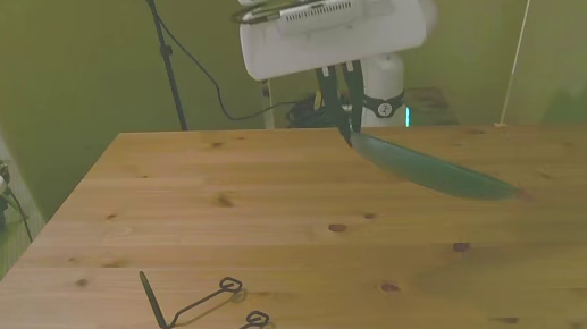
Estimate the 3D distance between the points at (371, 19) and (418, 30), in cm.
4.9
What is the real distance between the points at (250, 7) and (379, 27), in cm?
13.6
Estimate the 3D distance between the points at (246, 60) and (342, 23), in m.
0.112
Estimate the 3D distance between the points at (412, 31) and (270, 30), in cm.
15.0
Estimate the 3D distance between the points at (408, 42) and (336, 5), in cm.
8.4
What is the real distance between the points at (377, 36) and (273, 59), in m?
0.115
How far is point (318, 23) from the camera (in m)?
0.465
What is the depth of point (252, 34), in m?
0.473
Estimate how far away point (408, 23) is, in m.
0.451
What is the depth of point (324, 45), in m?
0.470
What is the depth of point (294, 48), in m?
0.475
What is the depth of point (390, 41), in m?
0.460
